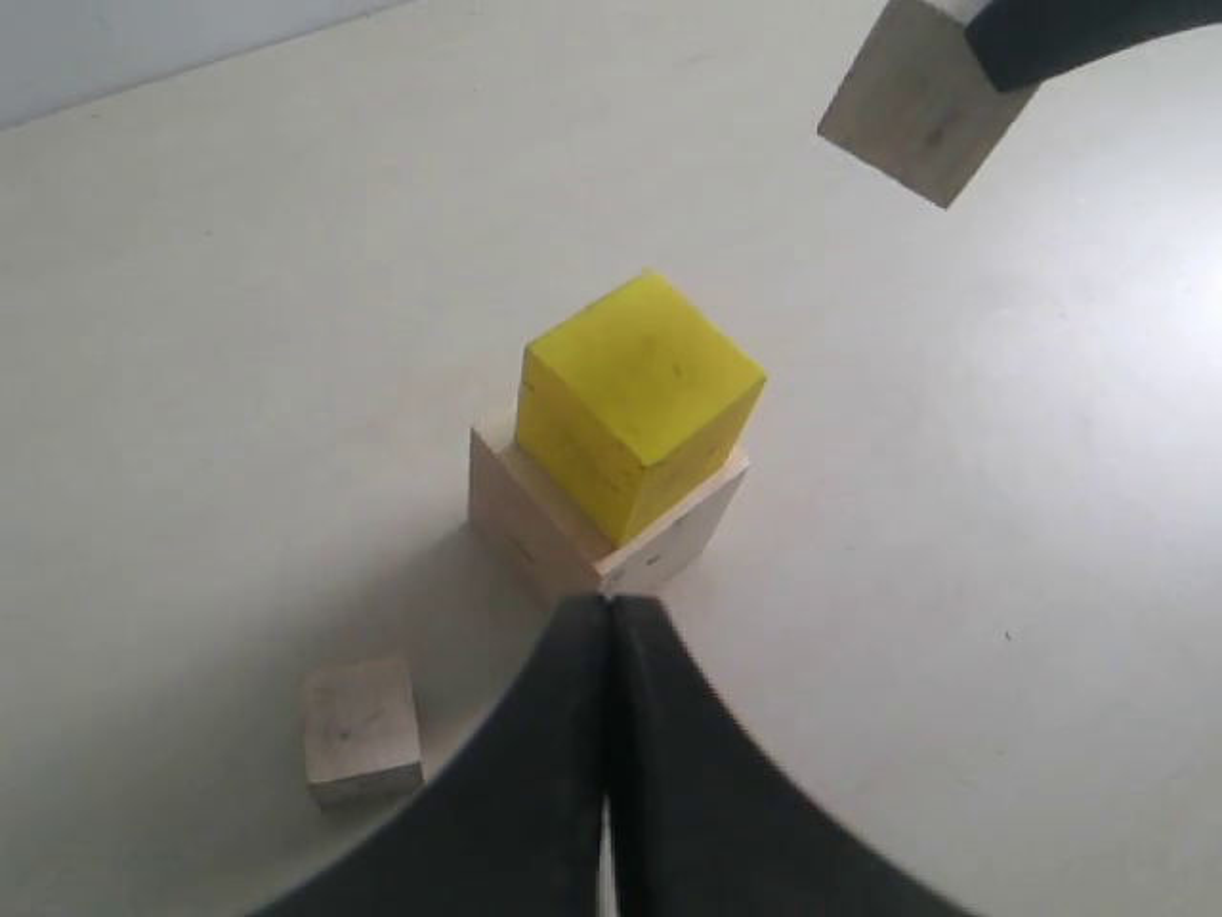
[request] How wide should I open the fingers to get around the yellow cube? Use a full sentence.
[reply] The true width of the yellow cube is 8.1 cm.
[request] How far off is the yellow cube from whoever took this picture? Use a full sentence.
[reply] The distance between the lens and the yellow cube is 30.7 cm.
[request] depth of the wood block near 363,734
Use a full sentence.
[reply] The distance between the camera and the wood block near 363,734 comes out to 33.6 cm.
